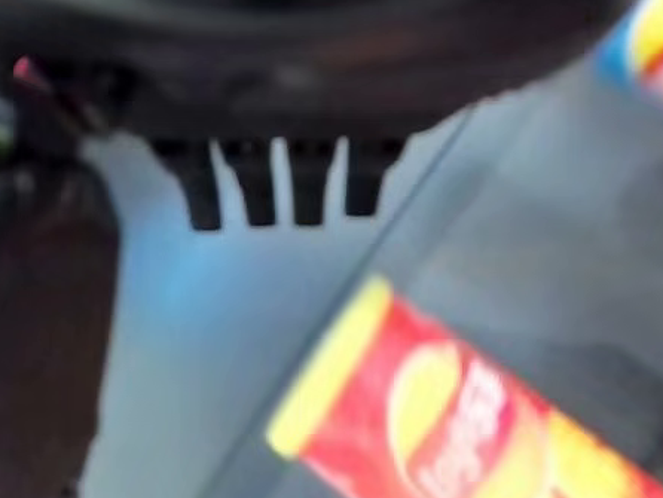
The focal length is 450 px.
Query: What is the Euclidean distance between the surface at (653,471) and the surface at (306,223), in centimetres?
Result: 23.5
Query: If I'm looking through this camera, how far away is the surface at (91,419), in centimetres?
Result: 9.1
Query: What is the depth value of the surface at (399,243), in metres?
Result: 0.287
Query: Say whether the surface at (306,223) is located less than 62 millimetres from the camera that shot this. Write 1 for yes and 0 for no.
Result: 0
